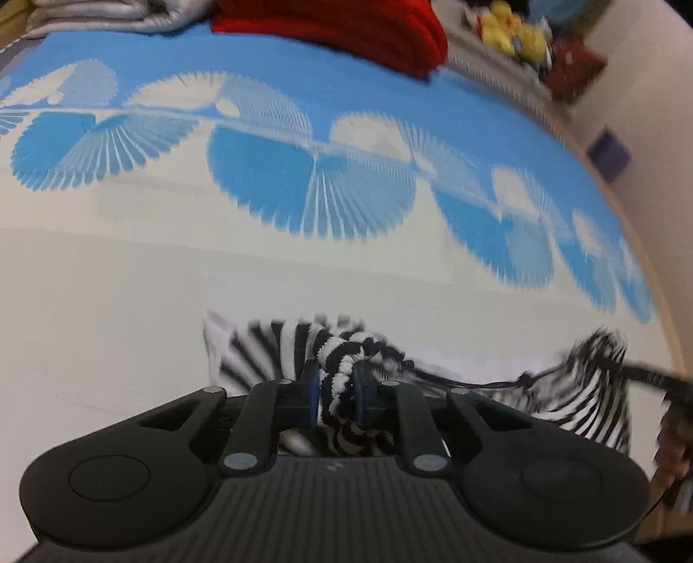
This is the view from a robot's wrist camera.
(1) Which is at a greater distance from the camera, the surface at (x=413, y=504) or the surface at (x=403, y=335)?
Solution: surface at (x=403, y=335)
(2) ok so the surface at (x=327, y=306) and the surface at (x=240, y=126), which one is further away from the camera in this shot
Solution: surface at (x=240, y=126)
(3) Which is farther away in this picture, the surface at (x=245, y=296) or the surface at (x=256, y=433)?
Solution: surface at (x=245, y=296)
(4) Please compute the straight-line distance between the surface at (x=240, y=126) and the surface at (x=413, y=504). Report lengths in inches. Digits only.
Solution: 16.6
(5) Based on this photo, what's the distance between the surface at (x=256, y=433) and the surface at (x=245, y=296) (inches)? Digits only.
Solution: 7.8
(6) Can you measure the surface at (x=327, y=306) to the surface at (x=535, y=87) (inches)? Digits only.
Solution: 59.9
